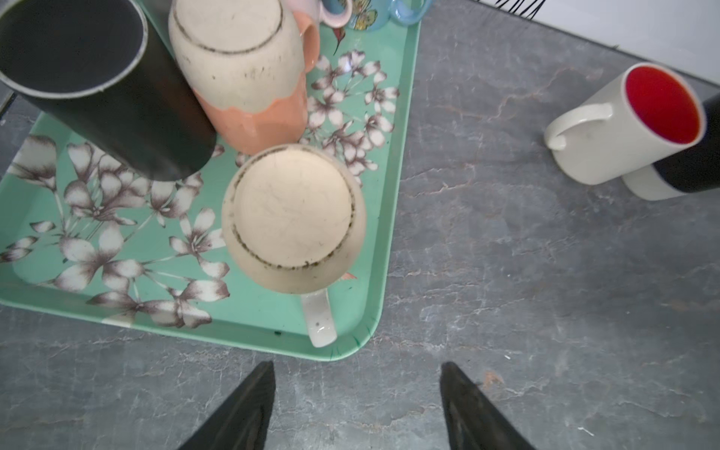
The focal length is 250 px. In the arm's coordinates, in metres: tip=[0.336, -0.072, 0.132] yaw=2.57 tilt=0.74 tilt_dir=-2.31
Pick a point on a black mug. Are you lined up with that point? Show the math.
Black mug: pixel (97, 77)
Going straight down, the gripper lands at: (337, 342)
Error right in the picture ≈ -0.136 m
Error up in the picture ≈ 0.136 m
Picture right, in the arm's axes = (cos(yaw), sin(yaw)) = (cos(2.57), sin(2.57)) = (-0.841, 0.541)
Picture up, in the arm's axes = (-sin(yaw), cos(yaw)) = (-0.541, -0.841)
Move = error right × picture right + error up × picture up = -0.136 × (-0.841, 0.541) + 0.136 × (-0.541, -0.841) = (0.041, -0.188) m
Goal = tip + move = (0.336, -0.072) + (0.041, -0.188) = (0.377, -0.260) m
Length of the move = √(0.041² + (-0.188)²) = 0.192 m
Lined up (within 0.02 m)? 0.192 ≥ 0.02, so no
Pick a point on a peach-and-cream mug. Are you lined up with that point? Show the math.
Peach-and-cream mug: pixel (249, 66)
Going straight down, the gripper lands at: (337, 342)
Error right in the picture ≈ -0.062 m
Error up in the picture ≈ 0.159 m
Picture right, in the arm's axes = (cos(yaw), sin(yaw)) = (cos(2.57), sin(2.57)) = (-0.841, 0.541)
Picture up, in the arm's axes = (-sin(yaw), cos(yaw)) = (-0.541, -0.841)
Move = error right × picture right + error up × picture up = -0.062 × (-0.841, 0.541) + 0.159 × (-0.541, -0.841) = (-0.034, -0.167) m
Goal = tip + move = (0.336, -0.072) + (-0.034, -0.167) = (0.302, -0.239) m
Length of the move = √((-0.034)² + (-0.167)²) = 0.170 m
Lined up (within 0.02 m)? 0.170 ≥ 0.02, so no
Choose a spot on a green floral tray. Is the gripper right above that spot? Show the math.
Green floral tray: pixel (249, 308)
Going straight down, the gripper lands at: (337, 342)
Error right in the picture ≈ -0.069 m
Error up in the picture ≈ 0.021 m
Picture right, in the arm's axes = (cos(yaw), sin(yaw)) = (cos(2.57), sin(2.57)) = (-0.841, 0.541)
Picture up, in the arm's axes = (-sin(yaw), cos(yaw)) = (-0.541, -0.841)
Move = error right × picture right + error up × picture up = -0.069 × (-0.841, 0.541) + 0.021 × (-0.541, -0.841) = (0.047, -0.055) m
Goal = tip + move = (0.336, -0.072) + (0.047, -0.055) = (0.383, -0.127) m
Length of the move = √(0.047² + (-0.055)²) = 0.072 m
Lined up (within 0.02 m)? 0.072 ≥ 0.02, so no
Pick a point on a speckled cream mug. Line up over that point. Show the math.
Speckled cream mug: pixel (292, 218)
Going straight down, the gripper lands at: (337, 342)
Error right in the picture ≈ -0.029 m
Error up in the picture ≈ 0.066 m
Picture right, in the arm's axes = (cos(yaw), sin(yaw)) = (cos(2.57), sin(2.57)) = (-0.841, 0.541)
Picture up, in the arm's axes = (-sin(yaw), cos(yaw)) = (-0.541, -0.841)
Move = error right × picture right + error up × picture up = -0.029 × (-0.841, 0.541) + 0.066 × (-0.541, -0.841) = (-0.011, -0.071) m
Goal = tip + move = (0.336, -0.072) + (-0.011, -0.071) = (0.325, -0.143) m
Length of the move = √((-0.011)² + (-0.071)²) = 0.072 m
Lined up to begin with (within 0.02 m)? 0.072 ≥ 0.02, so no
